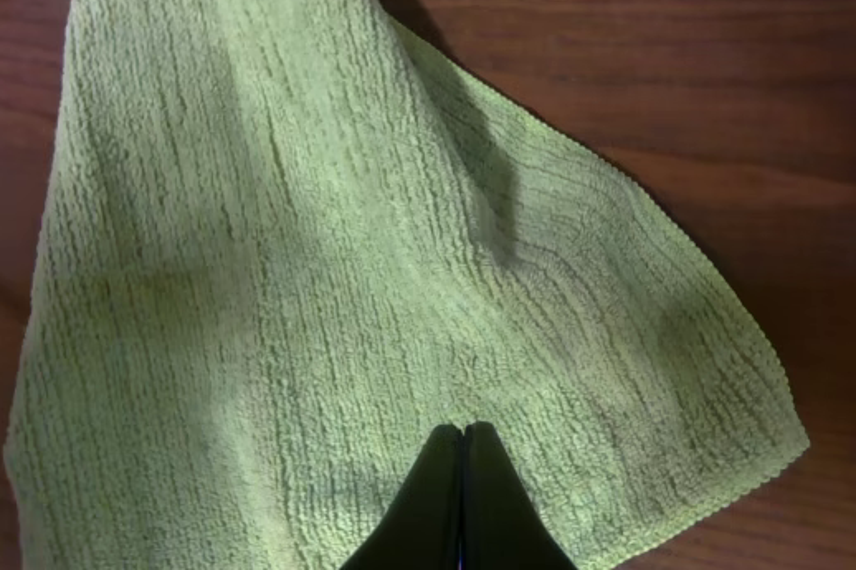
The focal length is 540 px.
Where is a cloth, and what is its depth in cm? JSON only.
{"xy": [354, 265], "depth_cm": 20.4}
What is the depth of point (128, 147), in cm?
22.1
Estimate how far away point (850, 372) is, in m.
0.166
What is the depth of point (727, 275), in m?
0.179
